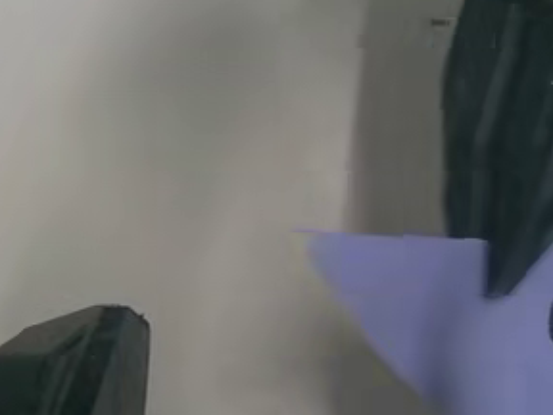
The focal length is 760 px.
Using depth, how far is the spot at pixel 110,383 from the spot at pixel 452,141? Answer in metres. I'd say 0.09 metres.
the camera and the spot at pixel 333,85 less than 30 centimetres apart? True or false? True.
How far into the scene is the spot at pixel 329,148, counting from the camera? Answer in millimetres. The depth is 204 millimetres.
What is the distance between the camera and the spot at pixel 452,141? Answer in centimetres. Looks like 14 centimetres.
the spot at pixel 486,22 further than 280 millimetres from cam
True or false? False.
